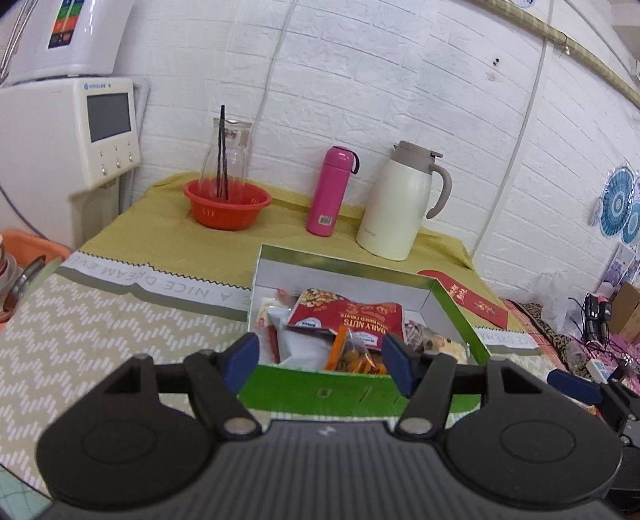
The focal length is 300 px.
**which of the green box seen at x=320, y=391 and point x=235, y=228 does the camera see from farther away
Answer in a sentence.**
Between the green box seen at x=320, y=391 and point x=235, y=228, the greater distance from the camera belongs to point x=235, y=228.

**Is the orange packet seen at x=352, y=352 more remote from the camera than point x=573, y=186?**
Nope

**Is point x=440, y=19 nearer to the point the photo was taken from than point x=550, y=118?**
Yep

